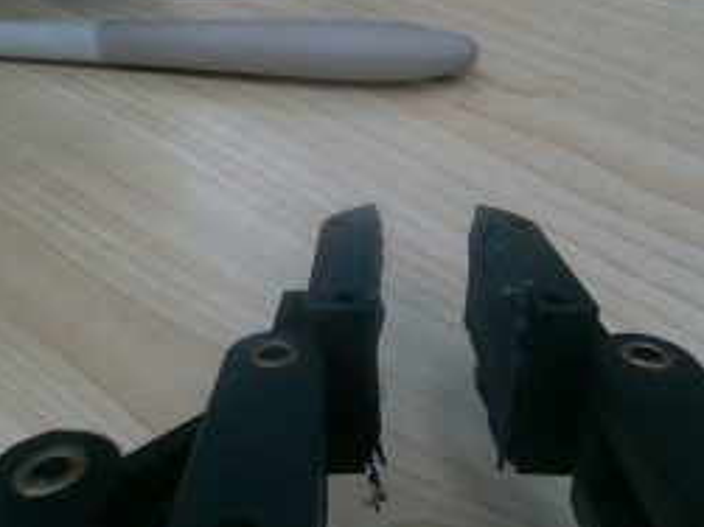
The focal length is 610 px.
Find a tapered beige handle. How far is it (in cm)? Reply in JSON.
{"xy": [312, 49], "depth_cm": 18.4}
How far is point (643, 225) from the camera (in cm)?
16.0
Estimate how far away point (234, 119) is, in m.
0.187
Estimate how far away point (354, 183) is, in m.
0.171
